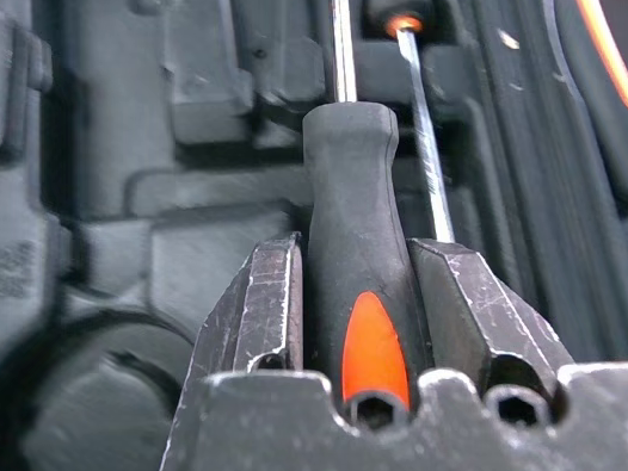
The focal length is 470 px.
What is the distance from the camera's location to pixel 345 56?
12.8cm

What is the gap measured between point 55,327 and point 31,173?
0.125ft

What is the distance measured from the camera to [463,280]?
74 mm

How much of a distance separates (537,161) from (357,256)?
0.061 metres

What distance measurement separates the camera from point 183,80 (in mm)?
127

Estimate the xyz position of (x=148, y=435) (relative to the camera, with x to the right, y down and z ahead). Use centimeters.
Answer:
(-3.5, 4.3, 10.0)

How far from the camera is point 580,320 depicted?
104 millimetres

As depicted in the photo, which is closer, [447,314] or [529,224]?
[447,314]

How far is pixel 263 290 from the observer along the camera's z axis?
73 millimetres

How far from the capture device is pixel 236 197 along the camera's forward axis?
125 mm

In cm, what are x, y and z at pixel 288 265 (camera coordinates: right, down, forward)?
(-0.4, 0.5, 8.0)

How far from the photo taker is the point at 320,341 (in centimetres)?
7.9

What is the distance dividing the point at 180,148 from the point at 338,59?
1.95 inches

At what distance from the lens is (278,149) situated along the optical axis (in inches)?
5.06

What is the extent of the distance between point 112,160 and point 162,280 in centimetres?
4.3

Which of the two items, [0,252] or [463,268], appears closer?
[463,268]

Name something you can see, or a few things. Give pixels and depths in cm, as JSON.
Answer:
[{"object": "black-and-orange screwdriver", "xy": [353, 276], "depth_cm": 8.3}]
